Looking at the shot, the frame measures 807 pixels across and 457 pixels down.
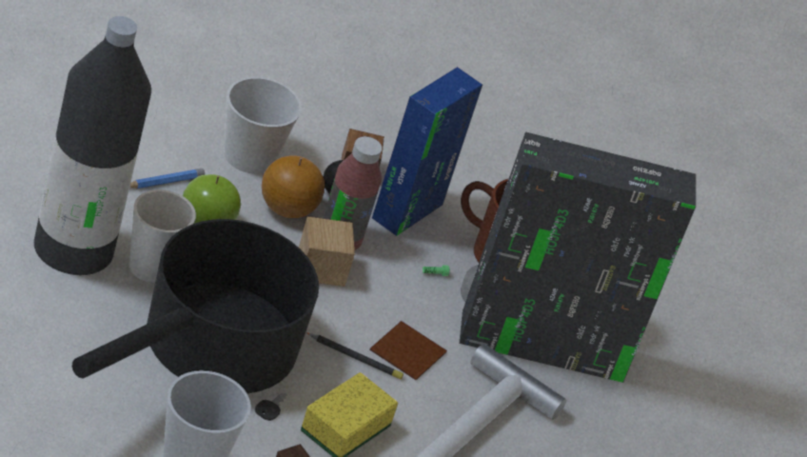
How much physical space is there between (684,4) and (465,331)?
78.0 cm

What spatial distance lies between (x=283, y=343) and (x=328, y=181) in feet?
1.072

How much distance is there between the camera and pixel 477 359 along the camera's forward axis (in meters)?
3.041

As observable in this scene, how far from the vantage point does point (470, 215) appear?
10.508ft

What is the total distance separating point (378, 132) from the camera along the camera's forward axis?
130.52 inches

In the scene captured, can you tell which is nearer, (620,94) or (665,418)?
(665,418)

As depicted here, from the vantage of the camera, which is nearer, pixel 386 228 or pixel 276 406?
pixel 276 406

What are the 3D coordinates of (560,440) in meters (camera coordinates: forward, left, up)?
(3.005, -0.169, -0.227)

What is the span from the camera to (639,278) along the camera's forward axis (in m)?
2.994

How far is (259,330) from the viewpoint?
288.0 cm

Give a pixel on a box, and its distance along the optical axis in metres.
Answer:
[577,256], 2.982 metres

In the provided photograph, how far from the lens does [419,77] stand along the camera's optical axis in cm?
341.2

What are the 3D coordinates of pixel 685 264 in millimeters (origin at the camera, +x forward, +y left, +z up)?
(3272, -329, -42)

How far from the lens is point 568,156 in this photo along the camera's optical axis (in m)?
2.934

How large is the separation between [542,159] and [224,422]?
430mm

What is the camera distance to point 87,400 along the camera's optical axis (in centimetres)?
288.3

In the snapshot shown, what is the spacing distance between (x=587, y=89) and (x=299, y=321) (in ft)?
2.340

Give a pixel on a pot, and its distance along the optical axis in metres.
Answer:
[223,306], 3.028 metres

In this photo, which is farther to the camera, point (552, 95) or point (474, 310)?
point (552, 95)
